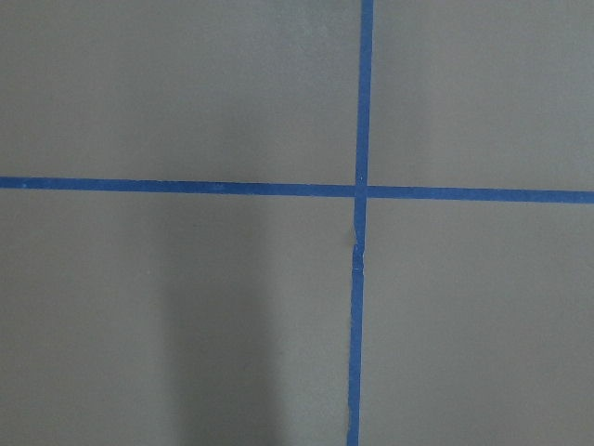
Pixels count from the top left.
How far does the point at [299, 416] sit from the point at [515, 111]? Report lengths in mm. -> about 314 millimetres
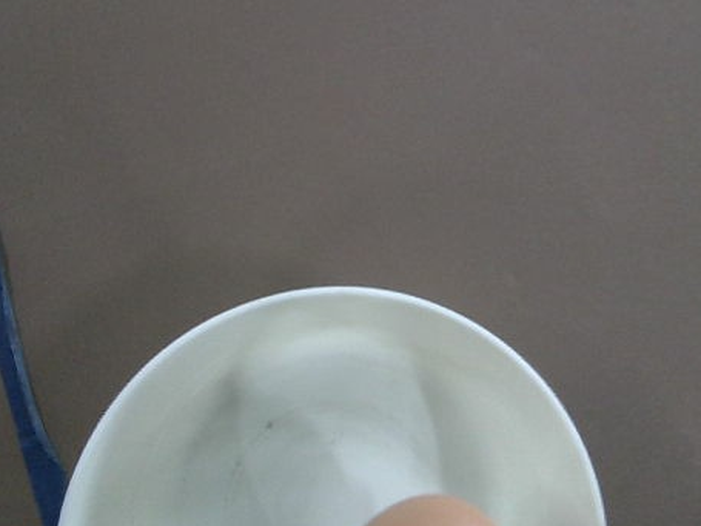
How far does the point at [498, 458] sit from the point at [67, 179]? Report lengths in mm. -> about 143 millimetres
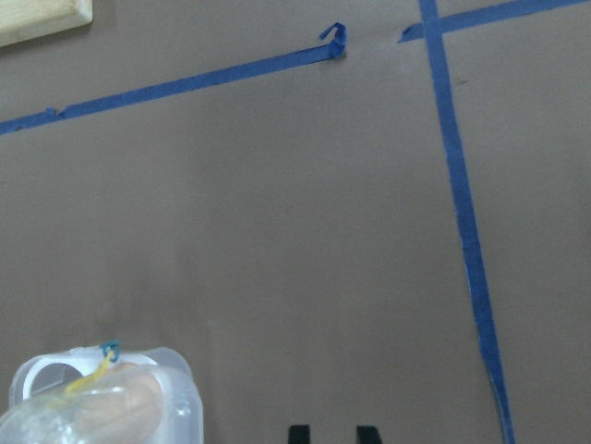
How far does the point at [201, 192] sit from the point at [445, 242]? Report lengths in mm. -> about 154 millimetres
